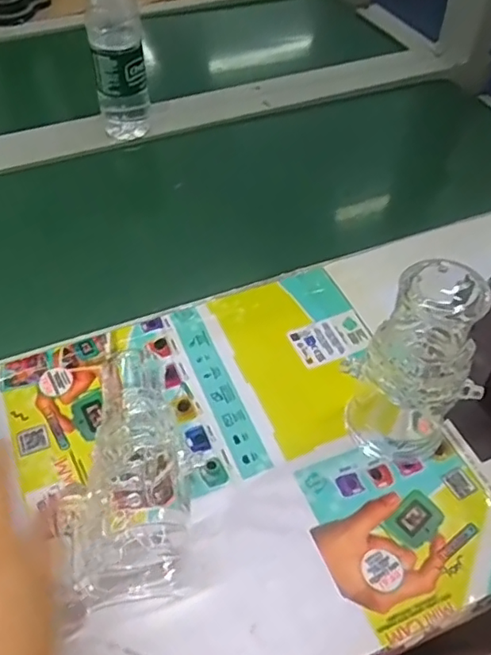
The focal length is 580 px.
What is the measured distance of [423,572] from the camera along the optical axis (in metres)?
0.426

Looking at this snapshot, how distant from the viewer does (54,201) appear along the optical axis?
2.613ft

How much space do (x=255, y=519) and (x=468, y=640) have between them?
0.250 m

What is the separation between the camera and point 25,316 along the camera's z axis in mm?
864

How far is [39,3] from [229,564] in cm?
102.0

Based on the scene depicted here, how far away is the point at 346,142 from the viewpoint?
1149 mm

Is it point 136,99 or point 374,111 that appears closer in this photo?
point 136,99

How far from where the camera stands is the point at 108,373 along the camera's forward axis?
0.473m

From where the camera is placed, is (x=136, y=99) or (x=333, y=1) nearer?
(x=136, y=99)

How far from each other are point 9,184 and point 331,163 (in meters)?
0.680

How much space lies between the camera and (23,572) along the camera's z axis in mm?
281

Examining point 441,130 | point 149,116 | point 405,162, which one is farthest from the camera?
point 405,162

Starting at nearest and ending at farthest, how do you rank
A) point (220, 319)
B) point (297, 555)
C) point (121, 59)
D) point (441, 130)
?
point (297, 555), point (220, 319), point (121, 59), point (441, 130)

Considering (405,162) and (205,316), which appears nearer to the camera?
(205,316)

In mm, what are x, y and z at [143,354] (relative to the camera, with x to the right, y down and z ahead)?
(-86, 23, 489)

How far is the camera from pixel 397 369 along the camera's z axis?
1.297 ft

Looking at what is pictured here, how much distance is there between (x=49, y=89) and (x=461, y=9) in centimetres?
87.3

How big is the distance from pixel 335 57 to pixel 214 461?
1191mm

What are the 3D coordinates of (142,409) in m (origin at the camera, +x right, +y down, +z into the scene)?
(-0.079, 0.062, 0.444)

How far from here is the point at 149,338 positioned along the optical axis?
0.546 meters

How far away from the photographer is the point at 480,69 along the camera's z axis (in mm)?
920

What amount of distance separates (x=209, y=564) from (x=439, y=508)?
7.13 inches

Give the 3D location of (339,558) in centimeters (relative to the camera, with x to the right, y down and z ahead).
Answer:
(6.8, 16.7, 43.0)
